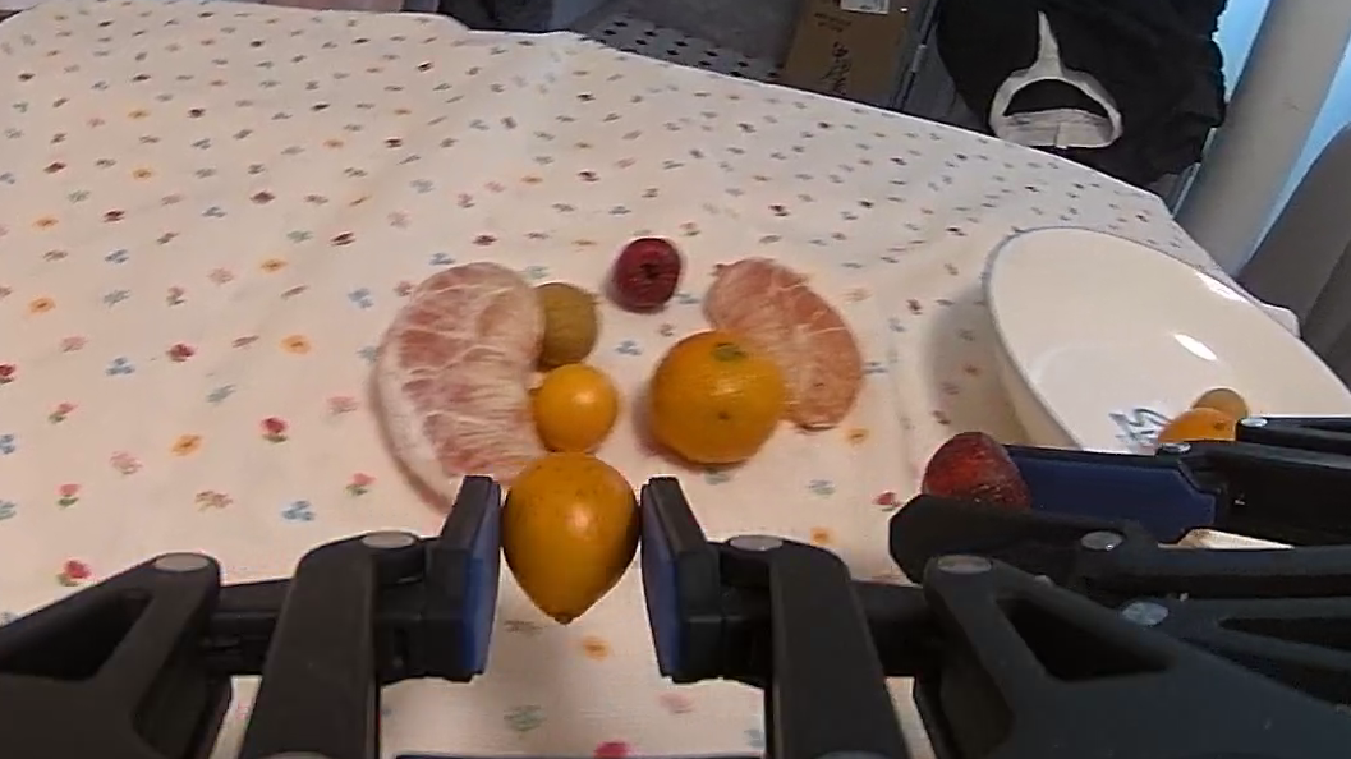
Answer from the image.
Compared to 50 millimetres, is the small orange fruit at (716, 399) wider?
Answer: No
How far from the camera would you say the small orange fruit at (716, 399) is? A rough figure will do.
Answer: 10 inches
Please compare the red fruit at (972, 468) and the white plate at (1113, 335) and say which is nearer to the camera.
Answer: The red fruit
